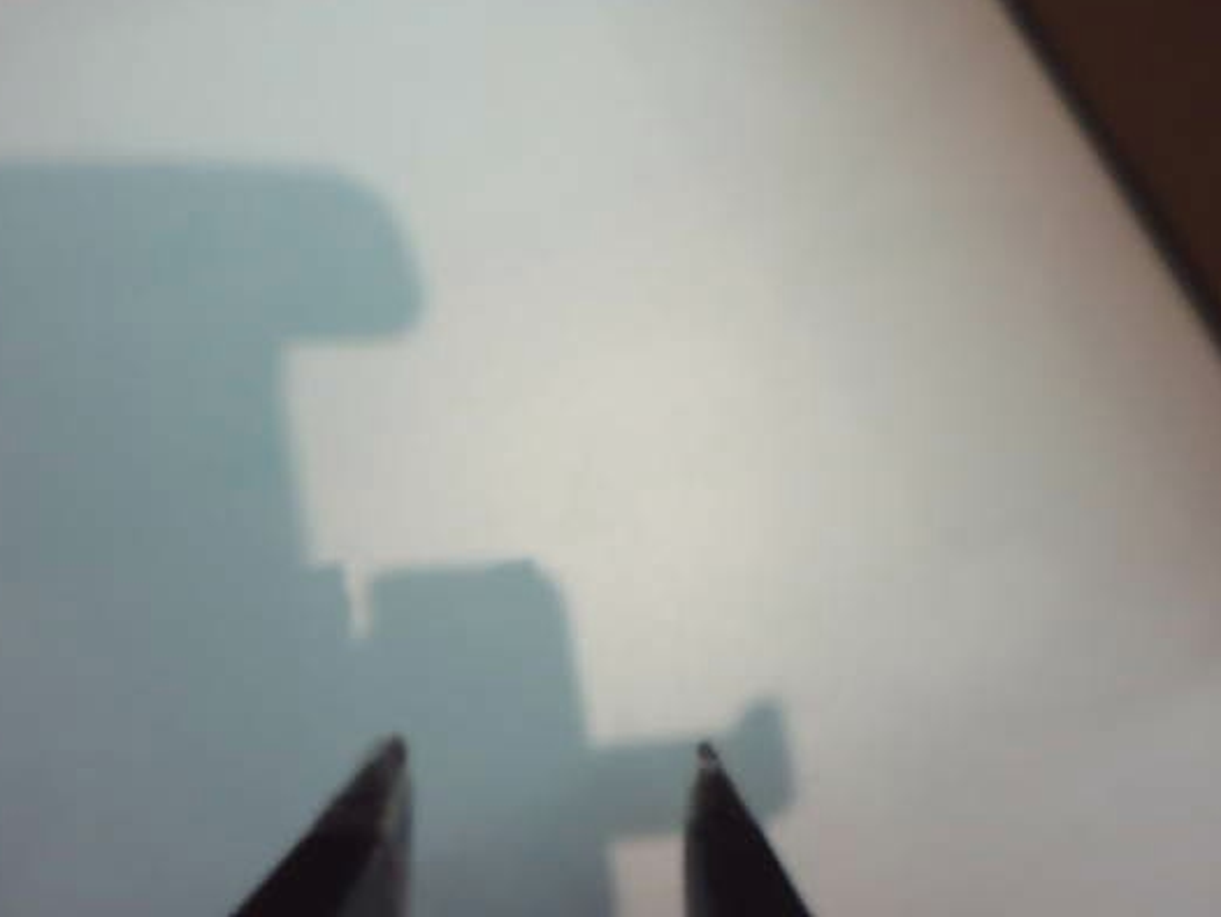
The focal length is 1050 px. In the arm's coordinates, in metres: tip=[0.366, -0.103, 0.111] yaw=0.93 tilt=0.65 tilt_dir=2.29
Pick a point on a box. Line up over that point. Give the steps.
Box: at (1194, 84)
Going straight down, the gripper lands at: (518, 649)
Offset right in the image ~ 0.100 m
Offset up in the image ~ 0.092 m
Image right, in the arm's axes = (cos(yaw), sin(yaw)) = (cos(0.93), sin(0.93)) = (0.598, 0.802)
Image up, in the arm's axes = (-sin(yaw), cos(yaw)) = (-0.802, 0.598)
Move = offset right * image right + offset up * image up = 0.100 * (0.598, 0.802) + 0.092 * (-0.802, 0.598) = (-0.014, 0.135) m
Target = tip + move = (0.366, -0.103) + (-0.014, 0.135) = (0.352, 0.032) m
Distance to move = sqrt((-0.014)**2 + 0.135**2) = 0.136 m
Lined up before the move (within 0.02 m)? 0.136 >= 0.02, so no
